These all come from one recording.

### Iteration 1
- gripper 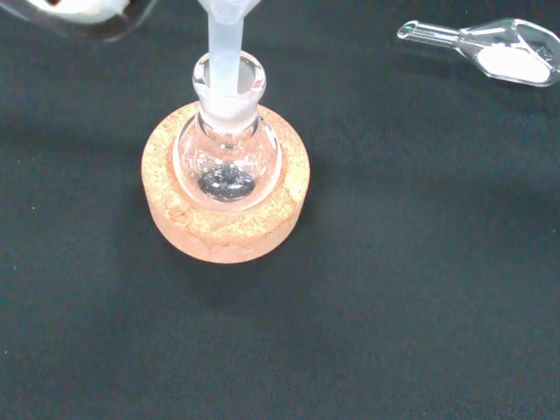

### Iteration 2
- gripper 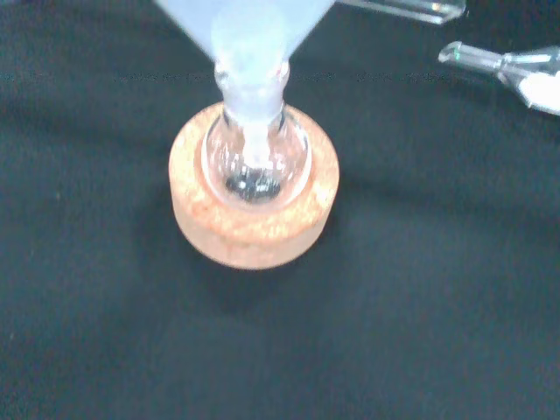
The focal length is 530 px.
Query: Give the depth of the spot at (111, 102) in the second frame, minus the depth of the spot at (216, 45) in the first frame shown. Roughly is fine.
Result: 0.10 meters.
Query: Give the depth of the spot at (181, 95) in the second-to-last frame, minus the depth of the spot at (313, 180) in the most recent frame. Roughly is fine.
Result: 0.06 meters.
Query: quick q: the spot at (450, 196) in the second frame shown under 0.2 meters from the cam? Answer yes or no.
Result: No.
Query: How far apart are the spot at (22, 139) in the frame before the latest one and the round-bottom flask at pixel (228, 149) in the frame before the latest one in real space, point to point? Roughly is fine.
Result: About 0.12 meters.
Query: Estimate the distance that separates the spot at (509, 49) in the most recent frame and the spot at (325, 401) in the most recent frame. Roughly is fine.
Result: About 0.26 meters.
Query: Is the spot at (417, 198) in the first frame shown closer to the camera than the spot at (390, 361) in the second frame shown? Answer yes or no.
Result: No.
